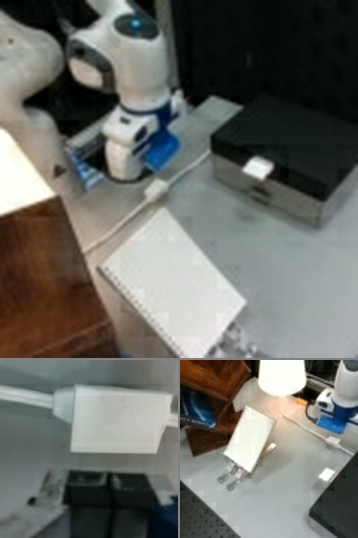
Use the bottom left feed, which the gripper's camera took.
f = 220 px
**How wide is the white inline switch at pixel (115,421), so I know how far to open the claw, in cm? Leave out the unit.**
3.1

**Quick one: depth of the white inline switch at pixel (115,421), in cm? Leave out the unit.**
10.2

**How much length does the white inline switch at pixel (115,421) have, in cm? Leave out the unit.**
4.8

